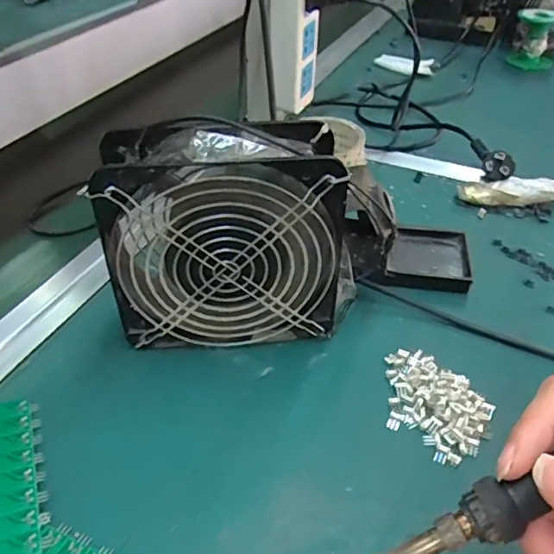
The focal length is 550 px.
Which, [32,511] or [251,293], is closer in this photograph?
[32,511]

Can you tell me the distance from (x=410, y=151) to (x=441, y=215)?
0.480 ft

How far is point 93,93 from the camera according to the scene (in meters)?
0.703

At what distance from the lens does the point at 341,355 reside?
0.394 m

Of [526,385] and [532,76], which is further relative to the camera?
[532,76]

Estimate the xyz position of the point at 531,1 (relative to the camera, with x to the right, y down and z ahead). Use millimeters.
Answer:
(426, -462, 915)

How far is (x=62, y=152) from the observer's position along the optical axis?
65.7 centimetres

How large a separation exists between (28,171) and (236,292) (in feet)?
1.349

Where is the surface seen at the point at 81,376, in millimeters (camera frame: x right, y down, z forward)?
(-136, 69, 379)

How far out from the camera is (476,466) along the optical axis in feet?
1.078

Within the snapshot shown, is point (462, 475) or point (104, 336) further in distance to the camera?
point (104, 336)

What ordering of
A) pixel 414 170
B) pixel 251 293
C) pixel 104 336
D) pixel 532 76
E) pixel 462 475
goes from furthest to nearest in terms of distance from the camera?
pixel 532 76 > pixel 414 170 > pixel 104 336 > pixel 251 293 > pixel 462 475

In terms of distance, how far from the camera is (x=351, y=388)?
0.372 metres

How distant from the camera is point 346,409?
0.358m

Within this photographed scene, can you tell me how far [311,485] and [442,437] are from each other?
0.088 meters

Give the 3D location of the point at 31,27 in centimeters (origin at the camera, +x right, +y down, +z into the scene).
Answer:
(-45.4, -46.2, 101.1)

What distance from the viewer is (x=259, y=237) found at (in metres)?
0.337

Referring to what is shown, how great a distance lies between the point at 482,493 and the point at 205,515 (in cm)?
16.7

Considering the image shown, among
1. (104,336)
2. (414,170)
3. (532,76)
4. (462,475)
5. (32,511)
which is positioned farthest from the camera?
(532,76)

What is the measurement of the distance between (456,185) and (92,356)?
1.291ft

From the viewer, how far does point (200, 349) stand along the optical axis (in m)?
0.395

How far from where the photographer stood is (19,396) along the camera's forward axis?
14.45 inches

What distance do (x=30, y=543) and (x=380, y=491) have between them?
18.8 centimetres
